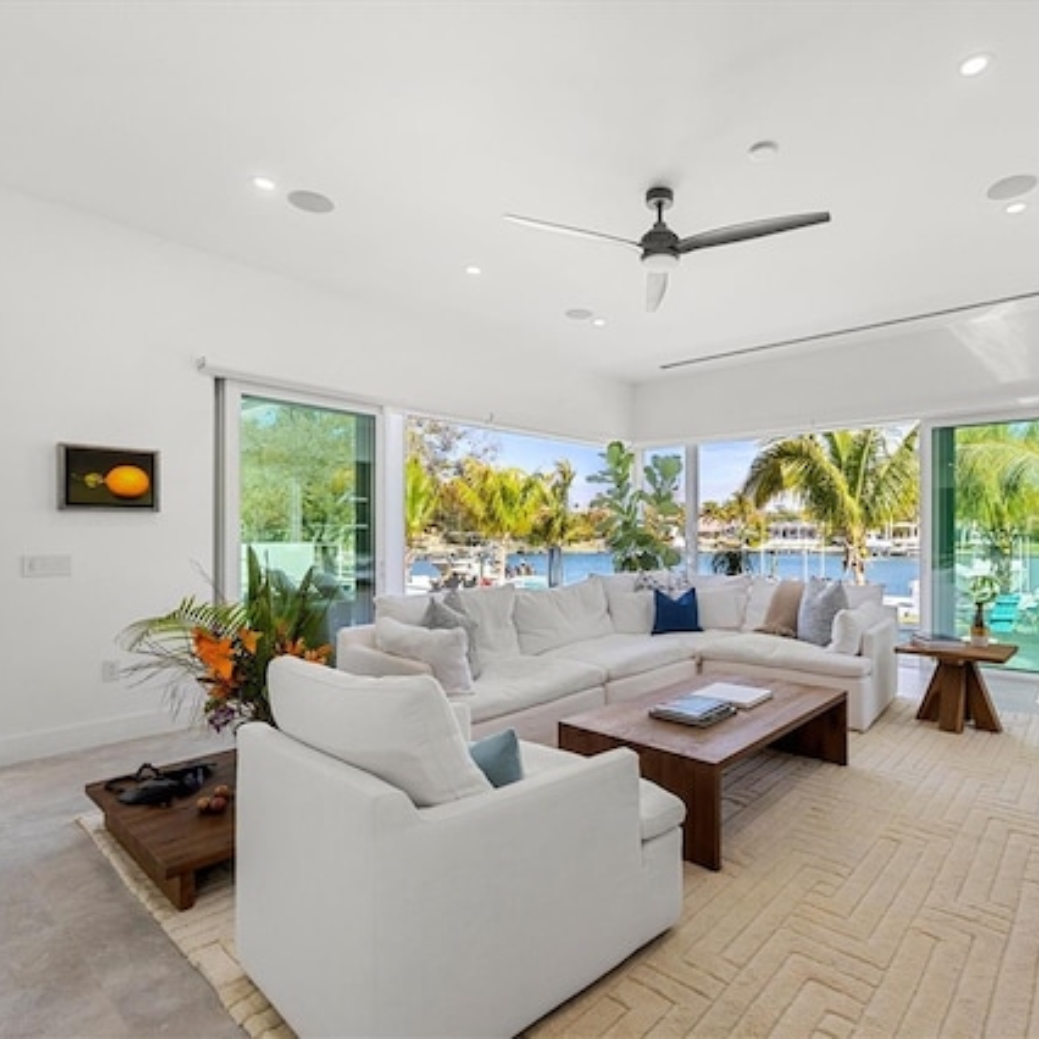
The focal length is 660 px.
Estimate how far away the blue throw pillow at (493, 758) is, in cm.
182.5
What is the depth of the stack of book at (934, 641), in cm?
426.6
